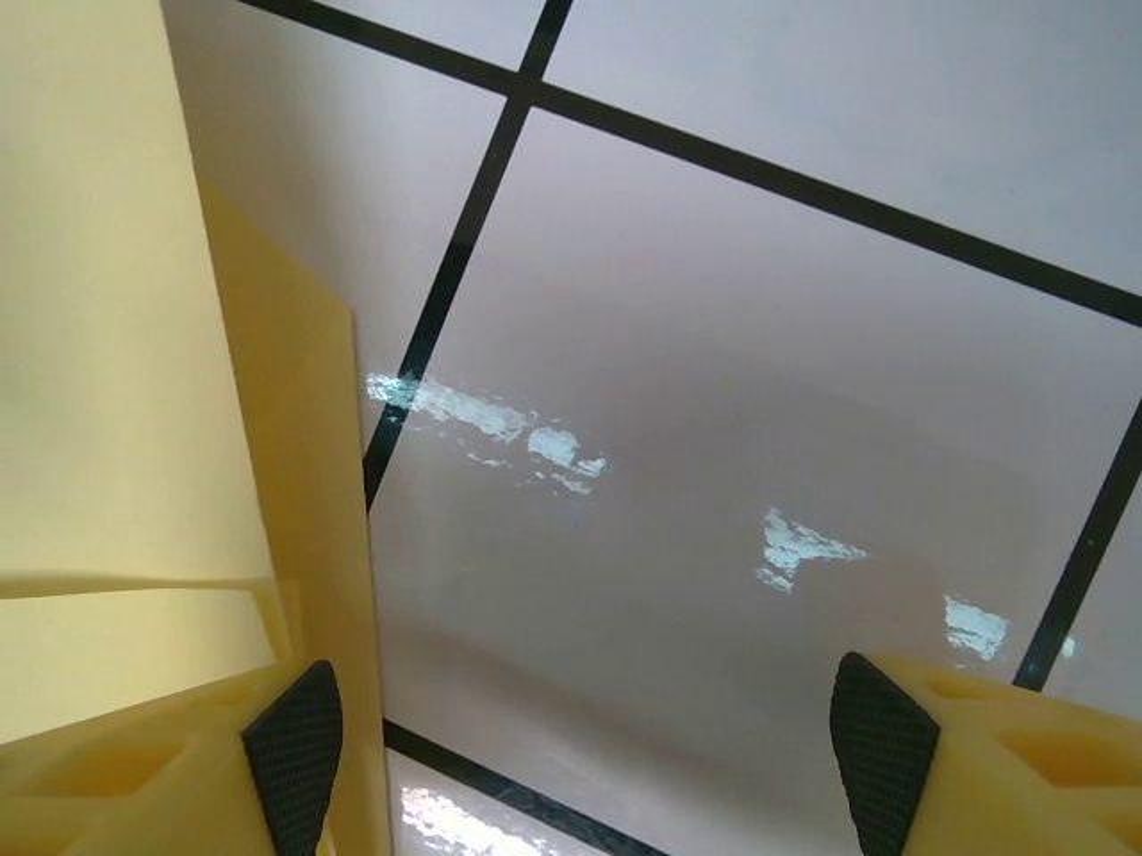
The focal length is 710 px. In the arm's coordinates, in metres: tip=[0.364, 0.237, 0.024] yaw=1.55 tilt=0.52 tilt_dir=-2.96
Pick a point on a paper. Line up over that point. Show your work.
Paper: at (107, 357)
Going straight down, the gripper lands at: (595, 669)
Error right in the picture ≈ -0.061 m
Error up in the picture ≈ 0.046 m
Picture right, in the arm's axes = (cos(yaw), sin(yaw)) = (cos(1.55), sin(1.55)) = (0.021, 1.000)
Picture up, in the arm's axes = (-sin(yaw), cos(yaw)) = (-1.000, 0.021)
Move = error right * picture right + error up * picture up = -0.061 * (0.021, 1.000) + 0.046 * (-1.000, 0.021) = (-0.047, -0.060) m
Goal = tip + move = (0.364, 0.237) + (-0.047, -0.060) = (0.317, 0.177) m
Length of the move = sqrt((-0.047)^2 + (-0.060)^2) = 0.076 m
Lined up to begin with (within 0.02 m)? 0.076 >= 0.02, so no
